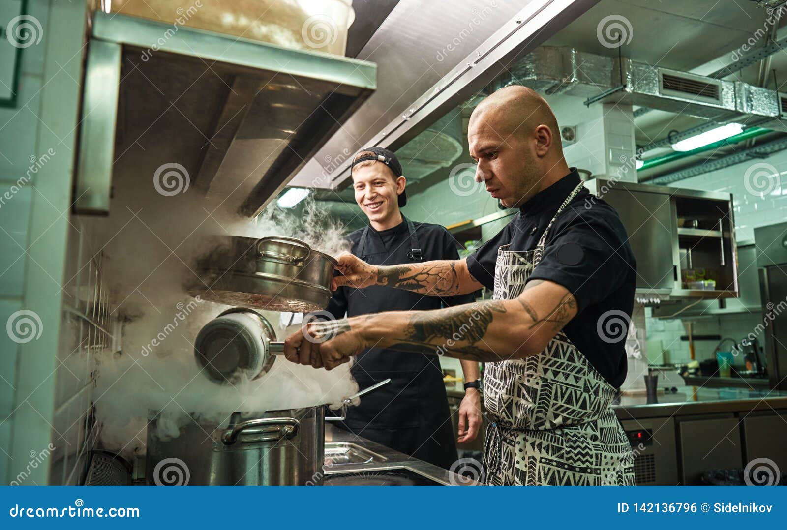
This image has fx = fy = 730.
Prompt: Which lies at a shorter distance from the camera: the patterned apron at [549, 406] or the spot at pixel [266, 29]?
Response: The spot at pixel [266, 29].

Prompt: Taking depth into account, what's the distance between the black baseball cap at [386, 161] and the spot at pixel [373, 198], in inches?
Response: 6 in.

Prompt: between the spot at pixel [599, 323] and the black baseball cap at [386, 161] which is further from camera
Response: The black baseball cap at [386, 161].

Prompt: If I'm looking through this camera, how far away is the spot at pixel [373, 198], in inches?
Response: 91 in.

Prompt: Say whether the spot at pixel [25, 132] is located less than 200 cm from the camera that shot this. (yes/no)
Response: Yes.

